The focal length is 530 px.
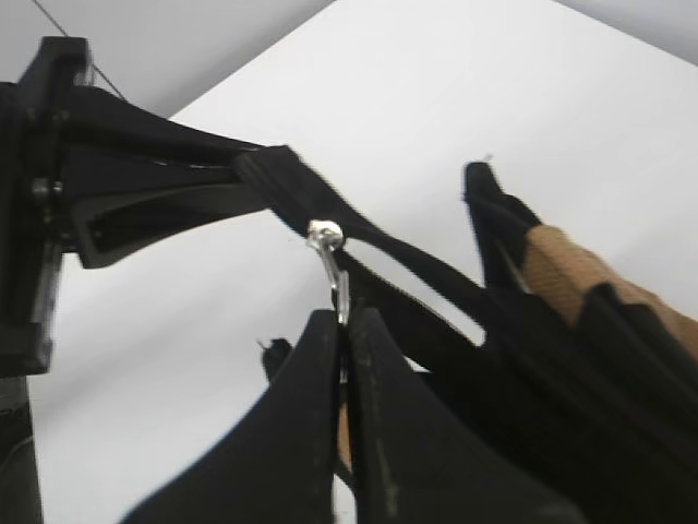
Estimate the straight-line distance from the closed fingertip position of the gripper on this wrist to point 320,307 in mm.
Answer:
278

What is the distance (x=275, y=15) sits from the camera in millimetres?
684

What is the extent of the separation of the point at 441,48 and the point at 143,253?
33.9 centimetres

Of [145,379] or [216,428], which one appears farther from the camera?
[145,379]

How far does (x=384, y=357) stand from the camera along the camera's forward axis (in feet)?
0.312

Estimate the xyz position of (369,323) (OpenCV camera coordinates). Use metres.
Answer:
(0.004, 0.017, 0.109)

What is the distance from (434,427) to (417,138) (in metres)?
0.396

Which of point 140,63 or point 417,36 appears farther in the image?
point 140,63

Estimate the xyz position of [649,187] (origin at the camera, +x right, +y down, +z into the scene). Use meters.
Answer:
(0.194, -0.036, 0.351)

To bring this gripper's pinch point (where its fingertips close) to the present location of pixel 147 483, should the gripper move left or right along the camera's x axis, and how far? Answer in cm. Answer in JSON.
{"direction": "left", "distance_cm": 14.2}

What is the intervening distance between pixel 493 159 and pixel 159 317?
0.304 meters

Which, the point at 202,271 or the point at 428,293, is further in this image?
the point at 202,271

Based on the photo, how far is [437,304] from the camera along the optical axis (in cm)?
36.5

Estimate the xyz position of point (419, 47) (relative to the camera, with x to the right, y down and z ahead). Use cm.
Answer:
(6.5, -18.5, 51.2)

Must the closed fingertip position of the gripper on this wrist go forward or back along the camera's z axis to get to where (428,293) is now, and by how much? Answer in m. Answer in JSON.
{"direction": "forward", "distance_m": 0.250}

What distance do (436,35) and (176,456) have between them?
42.5 cm

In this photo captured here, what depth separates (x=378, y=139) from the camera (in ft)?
1.534

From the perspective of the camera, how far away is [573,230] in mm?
356

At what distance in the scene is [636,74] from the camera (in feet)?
1.317

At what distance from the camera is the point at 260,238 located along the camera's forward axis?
1.504ft

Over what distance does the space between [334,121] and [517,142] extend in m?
0.174

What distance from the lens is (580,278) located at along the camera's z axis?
0.151 m

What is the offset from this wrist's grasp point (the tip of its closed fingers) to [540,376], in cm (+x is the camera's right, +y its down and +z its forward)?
(5.1, 1.0, 2.2)

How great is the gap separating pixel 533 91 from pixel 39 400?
48.9 centimetres

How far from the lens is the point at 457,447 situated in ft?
0.229

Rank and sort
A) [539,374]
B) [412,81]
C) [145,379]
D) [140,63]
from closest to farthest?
[539,374] → [145,379] → [412,81] → [140,63]

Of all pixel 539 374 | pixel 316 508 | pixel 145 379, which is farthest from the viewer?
pixel 145 379
